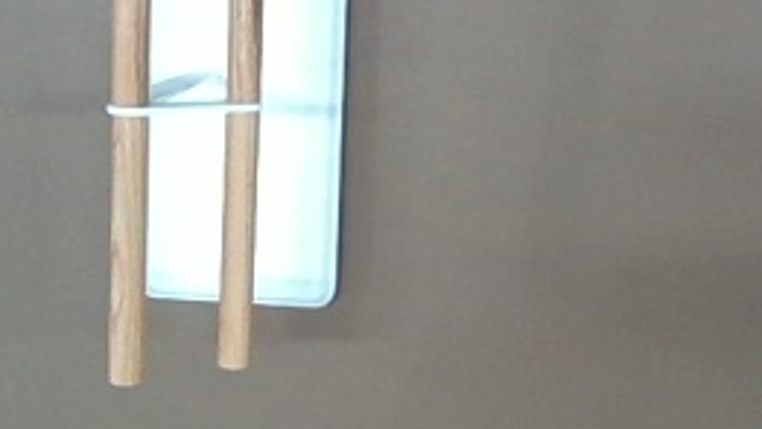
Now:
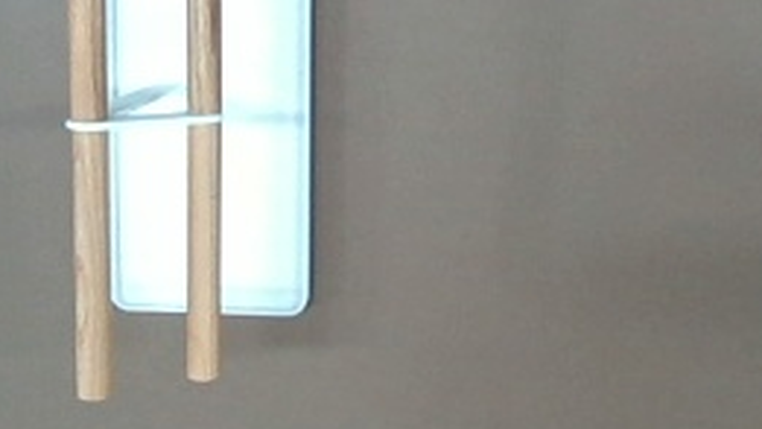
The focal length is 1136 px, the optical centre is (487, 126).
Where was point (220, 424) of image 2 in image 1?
[243, 414]
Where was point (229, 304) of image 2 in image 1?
[260, 294]
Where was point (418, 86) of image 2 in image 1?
[451, 81]
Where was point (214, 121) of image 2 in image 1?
[253, 109]
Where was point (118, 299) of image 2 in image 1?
[150, 286]
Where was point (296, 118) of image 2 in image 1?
[328, 110]
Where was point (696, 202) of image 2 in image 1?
[725, 205]
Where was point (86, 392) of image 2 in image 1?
[118, 377]
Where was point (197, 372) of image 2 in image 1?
[228, 360]
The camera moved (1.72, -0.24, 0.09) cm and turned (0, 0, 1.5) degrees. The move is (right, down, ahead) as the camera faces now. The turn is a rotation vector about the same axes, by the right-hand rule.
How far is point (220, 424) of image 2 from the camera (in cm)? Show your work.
Same point in image 1: (243, 414)
Lens distortion: small
With the camera's turn undone = (243, 414) rotated by (0, 0, -1.5) degrees = (251, 420)
Parallax in x = 251 - 220 = 31 px
Pixels from centre = 251 - 487 = -236 px
Depth = (focal length * move right - pixels from centre * move ahead) / parallax = (1136 * 1.72 - (-236) * 0.09) / 31 = (1953.92 - (-21.24)) / 31 = 1975.16 / 31 = 63.7 cm
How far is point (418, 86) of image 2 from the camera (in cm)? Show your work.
Same point in image 1: (451, 81)
Lens distortion: small
With the camera's turn undone = (451, 81) rotated by (0, 0, -1.5) degrees = (450, 82)
Parallax in x = 450 - 418 = 32 px
Pixels from centre = 450 - 487 = -37 px
Depth = (focal length * move right - pixels from centre * move ahead) / parallax = (1136 * 1.72 - (-37) * 0.09) / 32 = (1953.92 - (-3.33)) / 32 = 1957.25 / 32 = 61.2 cm
